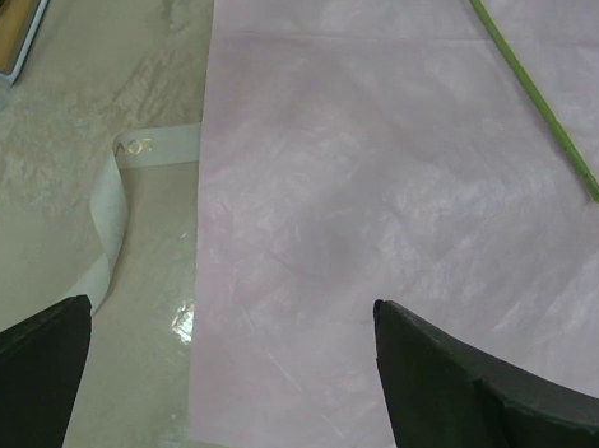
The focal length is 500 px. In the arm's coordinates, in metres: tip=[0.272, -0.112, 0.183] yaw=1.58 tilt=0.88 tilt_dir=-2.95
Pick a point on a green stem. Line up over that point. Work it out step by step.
Green stem: pixel (594, 187)
Where the gripper would land: (298, 271)
Error right in the picture ~ 0.170 m
Error up in the picture ~ 0.050 m
Picture right, in the arm's axes = (cos(yaw), sin(yaw)) = (cos(1.58), sin(1.58)) = (-0.009, 1.000)
Picture up, in the arm's axes = (-sin(yaw), cos(yaw)) = (-1.000, -0.009)
Move = error right * picture right + error up * picture up = 0.170 * (-0.009, 1.000) + 0.050 * (-1.000, -0.009) = (-0.052, 0.170) m
Target = tip + move = (0.272, -0.112) + (-0.052, 0.170) = (0.220, 0.058) m
Distance to move = sqrt((-0.052)**2 + 0.170**2) = 0.178 m
Lined up to begin with (within 0.02 m)? 0.178 >= 0.02, so no
